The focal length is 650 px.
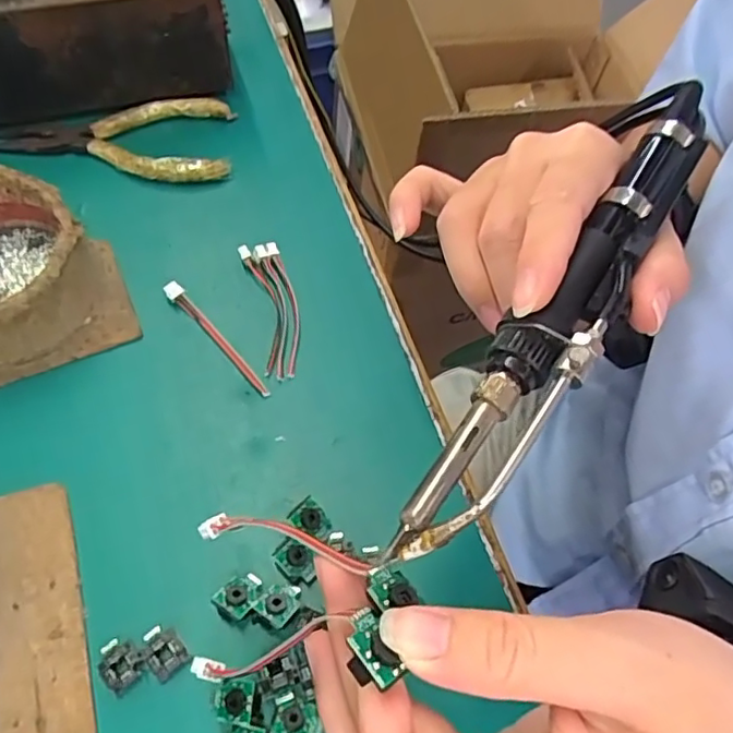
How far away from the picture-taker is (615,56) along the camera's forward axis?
913mm

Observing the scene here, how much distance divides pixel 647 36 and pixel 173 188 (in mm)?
821

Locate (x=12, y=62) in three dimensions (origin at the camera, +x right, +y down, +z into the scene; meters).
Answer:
(-0.183, -0.157, 0.338)

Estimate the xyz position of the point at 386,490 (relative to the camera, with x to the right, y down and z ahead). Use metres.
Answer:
(0.009, 0.054, 0.288)

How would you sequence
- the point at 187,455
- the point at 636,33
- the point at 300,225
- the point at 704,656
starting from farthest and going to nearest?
the point at 636,33, the point at 300,225, the point at 187,455, the point at 704,656

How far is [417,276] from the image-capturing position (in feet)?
2.413

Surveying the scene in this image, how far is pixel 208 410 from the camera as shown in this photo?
298 mm

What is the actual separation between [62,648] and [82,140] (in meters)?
0.262

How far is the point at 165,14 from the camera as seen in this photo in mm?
339

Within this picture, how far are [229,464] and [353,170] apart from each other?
0.643 metres

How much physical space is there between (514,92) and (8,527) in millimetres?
885

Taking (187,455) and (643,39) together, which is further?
(643,39)

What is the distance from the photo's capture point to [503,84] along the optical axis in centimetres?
92.4

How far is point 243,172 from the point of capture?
14.42 inches

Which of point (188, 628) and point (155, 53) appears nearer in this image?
point (188, 628)

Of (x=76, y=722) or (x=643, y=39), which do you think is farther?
(x=643, y=39)

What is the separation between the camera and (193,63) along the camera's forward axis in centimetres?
37.0

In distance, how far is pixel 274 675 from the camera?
24.3 centimetres

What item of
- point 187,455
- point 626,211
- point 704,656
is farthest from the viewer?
point 187,455

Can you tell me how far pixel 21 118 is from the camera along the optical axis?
0.368 meters

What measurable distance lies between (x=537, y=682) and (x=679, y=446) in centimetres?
17.1

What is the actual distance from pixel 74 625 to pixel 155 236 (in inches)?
7.53

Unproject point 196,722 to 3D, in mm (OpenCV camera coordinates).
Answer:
(-62, 129, 239)
